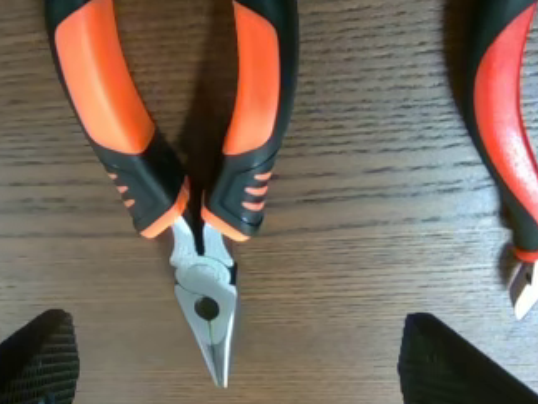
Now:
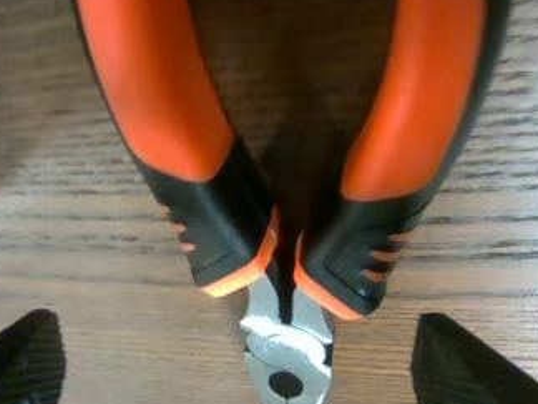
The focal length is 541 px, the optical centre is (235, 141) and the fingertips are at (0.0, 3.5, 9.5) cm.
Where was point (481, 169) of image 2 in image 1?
[294, 142]
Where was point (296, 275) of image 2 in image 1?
[203, 214]
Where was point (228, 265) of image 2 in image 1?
[157, 212]
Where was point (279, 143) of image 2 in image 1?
[172, 124]
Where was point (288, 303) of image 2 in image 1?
[200, 238]
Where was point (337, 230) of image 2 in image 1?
[224, 176]
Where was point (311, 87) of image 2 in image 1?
[191, 87]
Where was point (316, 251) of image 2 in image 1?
[213, 194]
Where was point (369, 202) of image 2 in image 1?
[240, 154]
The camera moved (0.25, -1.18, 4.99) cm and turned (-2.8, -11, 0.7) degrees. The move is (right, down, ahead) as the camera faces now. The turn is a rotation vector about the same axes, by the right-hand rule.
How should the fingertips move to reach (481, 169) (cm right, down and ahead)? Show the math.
In image 1: (294, 142)
Lens distortion: small
With the camera's turn undone = (294, 142) rotated by (2.8, 11, -0.7) degrees = (403, 114)
Shift in x = 403 - 481 = -78 px
Pixels from centre = 403 - 235 = 168 px
Depth = (focal length * move right - pixels from centre * move ahead) / shift = (541 * 0.25 - 168 * 4.99) / (-78) = (135.25 - 838.32) / (-78) = -703.07 / (-78) = 9.0 cm
Right of the camera = (x - centre x) * depth / focal length = (481 - 235) * 9.0 / 541 = 4.1 cm
Down from the camera = (y - centre y) * depth / focal length = (169 - 141) * 9.0 / 541 = 0.5 cm
From the fingertips = (right, down, depth) - fingertips = (4.1, 0.5, 9.0) - (0.0, 3.5, 9.5) = (4.1, -3.0, -0.5) cm
Would closing now pinch that exact spot? no
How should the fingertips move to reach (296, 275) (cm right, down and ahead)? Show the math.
In image 1: (203, 214)
Lens distortion: small
With the camera's turn undone = (203, 214) rotated by (2.8, 11, -0.7) degrees = (308, 187)
Shift in y = 187 - 275 = -88 px
Pixels from centre = 187 - 141 = 46 px
Depth = (focal length * move down - pixels from centre * move ahead) / shift = (541 * (-1.18) - 46 * 4.99) / (-88) = (-638.38 - 229.54) / (-88) = -867.92 / (-88) = 9.9 cm
Right of the camera = (x - centre x) * depth / focal length = (296 - 235) * 9.9 / 541 = 1.1 cm
Down from the camera = (y - centre y) * depth / focal length = (275 - 141) * 9.9 / 541 = 2.5 cm
From the fingertips = (right, down, depth) - fingertips = (1.1, 2.5, 9.9) - (0.0, 3.5, 9.5) = (1.1, -1.0, 0.4) cm
Would closing now pinch that exact spot? maybe
